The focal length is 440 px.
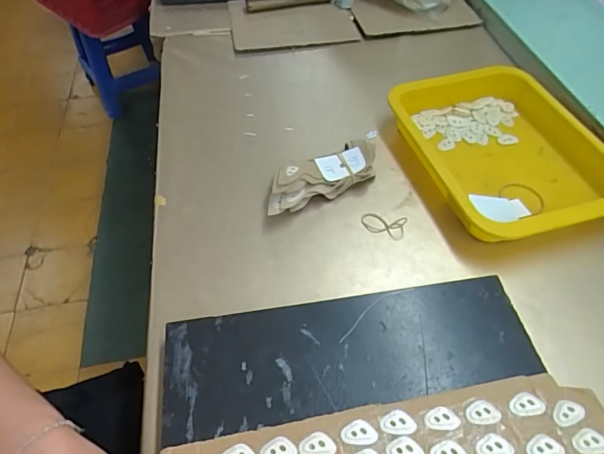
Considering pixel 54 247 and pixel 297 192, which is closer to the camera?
pixel 297 192

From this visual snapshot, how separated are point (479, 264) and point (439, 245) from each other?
43mm

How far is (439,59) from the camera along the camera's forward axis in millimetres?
700

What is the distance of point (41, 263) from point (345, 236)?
3.809 feet

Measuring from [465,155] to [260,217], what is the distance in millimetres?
264

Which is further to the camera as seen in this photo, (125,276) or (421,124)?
(125,276)

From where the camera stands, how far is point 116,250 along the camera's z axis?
128.8 centimetres

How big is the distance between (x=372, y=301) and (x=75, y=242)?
121.5 cm

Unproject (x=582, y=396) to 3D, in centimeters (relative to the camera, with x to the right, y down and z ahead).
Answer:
(21.4, 12.9, 33.3)

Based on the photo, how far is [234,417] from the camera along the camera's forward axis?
33.1 cm

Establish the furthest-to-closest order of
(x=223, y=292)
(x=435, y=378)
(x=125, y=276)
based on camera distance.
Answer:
(x=125, y=276) > (x=223, y=292) > (x=435, y=378)

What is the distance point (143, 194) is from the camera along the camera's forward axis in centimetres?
144.9

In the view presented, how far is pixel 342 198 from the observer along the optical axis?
49.5 cm

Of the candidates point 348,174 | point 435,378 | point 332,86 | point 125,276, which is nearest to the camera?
point 435,378

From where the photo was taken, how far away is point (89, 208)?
4.588ft

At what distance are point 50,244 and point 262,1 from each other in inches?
40.23

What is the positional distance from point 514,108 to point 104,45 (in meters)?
1.57

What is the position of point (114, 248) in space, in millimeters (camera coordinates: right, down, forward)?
(-559, 63, 1299)

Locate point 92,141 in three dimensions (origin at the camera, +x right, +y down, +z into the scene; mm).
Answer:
(-766, -312, 1594)

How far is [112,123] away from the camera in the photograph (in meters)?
1.68

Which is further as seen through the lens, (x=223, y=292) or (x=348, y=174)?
(x=348, y=174)

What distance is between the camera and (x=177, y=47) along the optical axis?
70.5cm

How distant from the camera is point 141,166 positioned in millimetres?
1610
